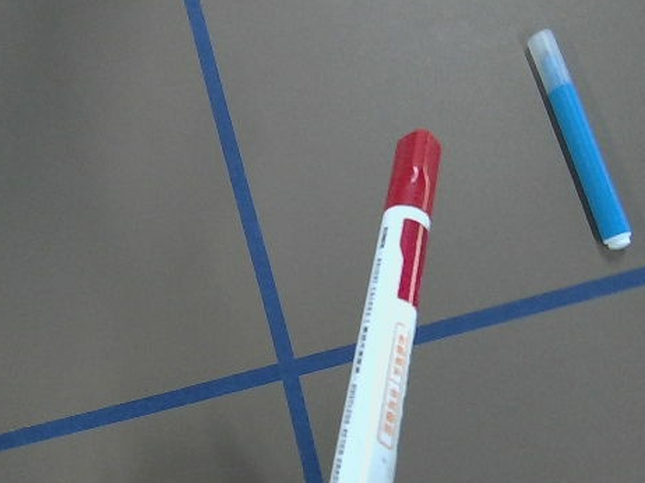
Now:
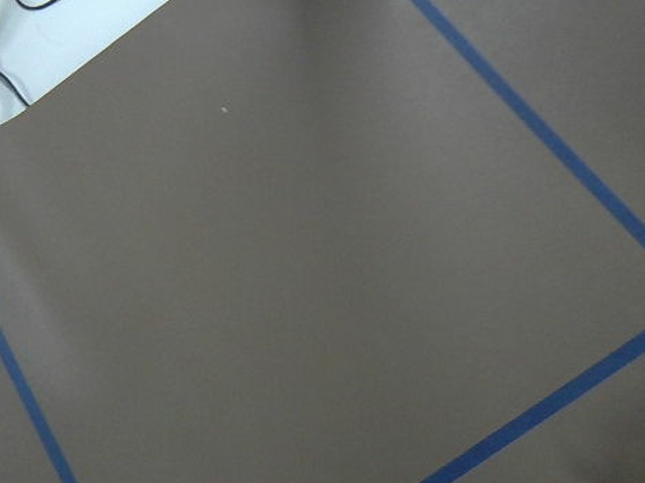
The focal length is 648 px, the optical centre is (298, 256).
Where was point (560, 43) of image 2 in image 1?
[285, 71]
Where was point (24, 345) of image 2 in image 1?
out of view
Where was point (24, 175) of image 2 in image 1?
out of view
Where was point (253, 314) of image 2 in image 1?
out of view
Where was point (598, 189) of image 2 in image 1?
[248, 228]
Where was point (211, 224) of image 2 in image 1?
out of view
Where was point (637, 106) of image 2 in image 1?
[321, 162]
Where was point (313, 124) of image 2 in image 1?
[29, 57]
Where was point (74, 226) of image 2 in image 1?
out of view
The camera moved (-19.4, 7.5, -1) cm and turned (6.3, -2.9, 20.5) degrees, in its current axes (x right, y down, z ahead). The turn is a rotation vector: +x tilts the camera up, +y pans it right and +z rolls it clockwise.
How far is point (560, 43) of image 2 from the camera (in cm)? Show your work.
In image 1: (285, 71)
Lens distortion: small
Corrected for the turn = (285, 71) rotated by (-6.3, 2.9, -20.5) degrees = (267, 155)
Shift in x = 267 - 560 = -293 px
Pixels from centre = 267 - 298 = -31 px
Depth = (focal length * move right - pixels from centre * move ahead) / shift = (648 * (-19.4) - (-31) * (-1)) / (-293) = (-12571.2 - 31) / (-293) = -12602.2 / (-293) = 43.0 cm
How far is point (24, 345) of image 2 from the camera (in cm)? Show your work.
In image 1: out of view, so can't triangulate
Estimated depth: about 47.6 cm
